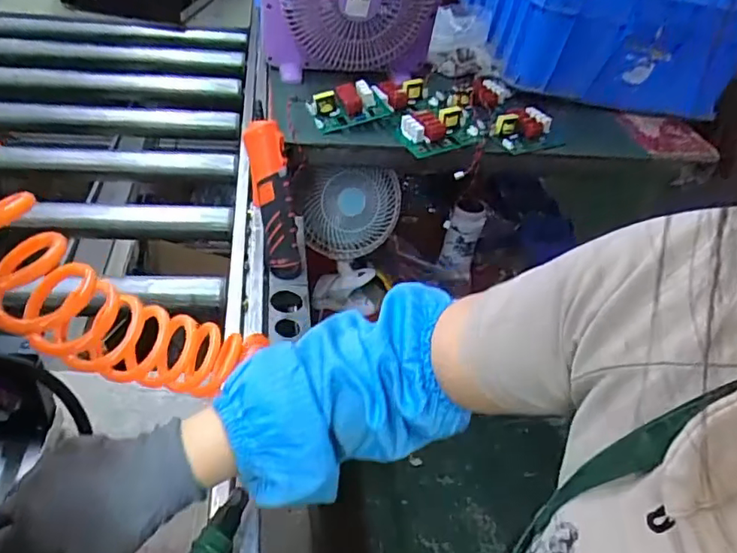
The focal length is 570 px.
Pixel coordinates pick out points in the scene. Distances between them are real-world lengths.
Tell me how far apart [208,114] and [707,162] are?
86.0 centimetres

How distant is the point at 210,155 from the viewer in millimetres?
856

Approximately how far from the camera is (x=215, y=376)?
1.419 ft

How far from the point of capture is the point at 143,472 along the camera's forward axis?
1.133 ft

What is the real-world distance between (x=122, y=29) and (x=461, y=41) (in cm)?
70.5

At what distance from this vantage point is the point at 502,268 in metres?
1.337

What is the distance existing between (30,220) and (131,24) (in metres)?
0.655

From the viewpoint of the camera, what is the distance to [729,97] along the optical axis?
3.411 ft

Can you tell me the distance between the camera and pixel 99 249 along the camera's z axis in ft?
2.489

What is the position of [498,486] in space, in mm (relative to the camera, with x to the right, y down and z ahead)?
(284, 463, 1277)

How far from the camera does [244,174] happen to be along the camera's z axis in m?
0.809

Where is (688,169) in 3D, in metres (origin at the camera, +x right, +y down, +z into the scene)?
(0.543, -0.183, 1.016)

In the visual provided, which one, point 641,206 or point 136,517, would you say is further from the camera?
point 641,206

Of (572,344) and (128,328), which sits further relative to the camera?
(128,328)

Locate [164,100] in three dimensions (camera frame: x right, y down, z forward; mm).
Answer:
(-393, -339, 1057)

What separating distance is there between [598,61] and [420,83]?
0.320 meters

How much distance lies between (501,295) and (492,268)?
39.42 inches

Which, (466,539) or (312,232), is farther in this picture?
(466,539)

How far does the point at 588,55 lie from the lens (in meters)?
1.022

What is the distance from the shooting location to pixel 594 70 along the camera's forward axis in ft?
3.397

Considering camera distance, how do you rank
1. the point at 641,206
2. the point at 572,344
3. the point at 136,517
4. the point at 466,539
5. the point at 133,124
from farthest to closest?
the point at 466,539 > the point at 641,206 > the point at 133,124 > the point at 136,517 > the point at 572,344

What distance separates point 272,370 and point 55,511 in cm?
15.2

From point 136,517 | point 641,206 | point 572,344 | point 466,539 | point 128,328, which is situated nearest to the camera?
point 572,344
